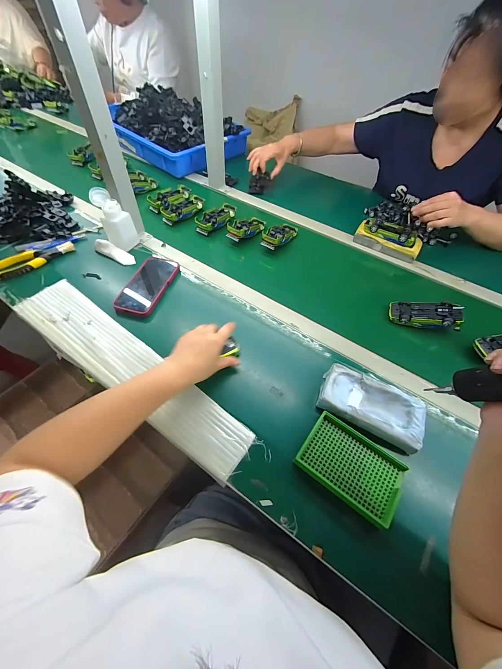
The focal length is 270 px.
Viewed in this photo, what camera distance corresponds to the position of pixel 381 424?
0.405 metres

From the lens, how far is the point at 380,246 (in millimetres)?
693

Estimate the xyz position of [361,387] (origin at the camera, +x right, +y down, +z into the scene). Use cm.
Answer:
(18.7, 8.9, 45.3)

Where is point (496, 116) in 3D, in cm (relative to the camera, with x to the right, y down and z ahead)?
(59.8, -53.0, 65.2)

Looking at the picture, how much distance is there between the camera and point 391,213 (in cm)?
78.4

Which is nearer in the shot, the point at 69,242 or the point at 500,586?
the point at 500,586

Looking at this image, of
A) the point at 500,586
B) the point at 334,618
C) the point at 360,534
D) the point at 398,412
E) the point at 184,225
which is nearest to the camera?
the point at 500,586

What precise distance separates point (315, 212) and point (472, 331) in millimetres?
758

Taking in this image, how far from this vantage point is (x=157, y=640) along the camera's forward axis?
0.571 feet

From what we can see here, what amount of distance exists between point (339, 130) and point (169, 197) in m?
0.602

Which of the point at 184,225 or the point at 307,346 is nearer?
the point at 307,346

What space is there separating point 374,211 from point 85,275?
2.628ft

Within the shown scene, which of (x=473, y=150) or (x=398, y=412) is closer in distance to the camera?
(x=398, y=412)

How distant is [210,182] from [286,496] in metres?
0.875

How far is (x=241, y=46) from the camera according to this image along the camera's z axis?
4.399ft

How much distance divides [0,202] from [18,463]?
736mm

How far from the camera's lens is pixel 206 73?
2.092 feet

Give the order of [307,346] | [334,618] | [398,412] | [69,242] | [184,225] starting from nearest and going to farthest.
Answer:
[334,618] < [398,412] < [307,346] < [69,242] < [184,225]

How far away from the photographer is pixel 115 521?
546mm

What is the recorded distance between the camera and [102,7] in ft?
3.231

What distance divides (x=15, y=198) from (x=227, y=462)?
868 mm

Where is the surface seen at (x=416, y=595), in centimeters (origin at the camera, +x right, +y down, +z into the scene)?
(19.6, 30.8, 31.6)

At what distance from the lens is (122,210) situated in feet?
2.044
